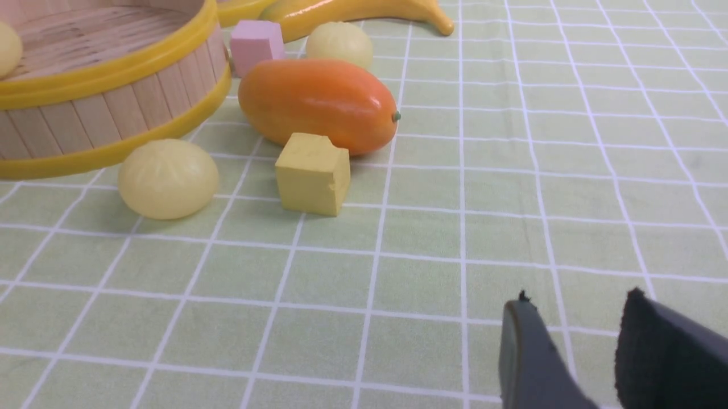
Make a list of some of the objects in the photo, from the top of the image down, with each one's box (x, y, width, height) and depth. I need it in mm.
- round wooden basket: [0, 0, 231, 180]; 319 mm
- pink cube block: [230, 20, 56, 58]; 415 mm
- pale yellow potato: [305, 22, 68, 47]; 418 mm
- pale yellow potato: [0, 22, 23, 56]; 378 mm
- yellow cube block: [275, 133, 75, 83]; 293 mm
- pale yellow potato: [118, 139, 101, 81]; 292 mm

